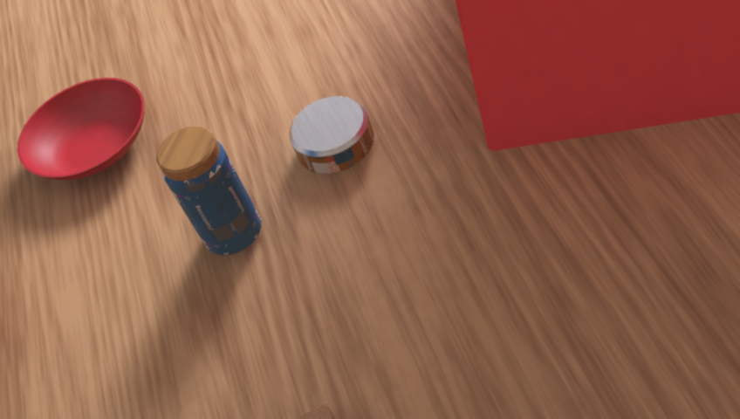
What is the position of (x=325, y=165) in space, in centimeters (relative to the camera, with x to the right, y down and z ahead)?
(-4.6, -4.5, 97.6)

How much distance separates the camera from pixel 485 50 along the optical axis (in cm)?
85.5

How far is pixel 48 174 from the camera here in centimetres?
106.9

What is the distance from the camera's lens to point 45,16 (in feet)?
4.30

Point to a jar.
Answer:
(208, 190)

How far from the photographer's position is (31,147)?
110.0cm

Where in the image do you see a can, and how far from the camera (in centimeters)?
[332,134], 97.6 centimeters

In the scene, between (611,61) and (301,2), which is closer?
(611,61)

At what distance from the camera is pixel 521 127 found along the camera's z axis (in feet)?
3.05

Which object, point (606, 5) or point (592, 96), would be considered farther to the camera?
point (592, 96)

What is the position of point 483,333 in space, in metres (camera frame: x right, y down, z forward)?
(0.098, 0.107, 0.827)

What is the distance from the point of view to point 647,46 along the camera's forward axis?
2.788ft

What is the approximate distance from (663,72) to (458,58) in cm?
25.2

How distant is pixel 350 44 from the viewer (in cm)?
111.4

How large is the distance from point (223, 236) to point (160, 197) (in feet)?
0.46

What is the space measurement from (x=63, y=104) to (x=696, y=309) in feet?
2.46

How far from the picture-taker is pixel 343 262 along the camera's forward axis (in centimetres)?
91.4

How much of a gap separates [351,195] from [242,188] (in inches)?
4.48

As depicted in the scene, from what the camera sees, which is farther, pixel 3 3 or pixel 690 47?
pixel 3 3
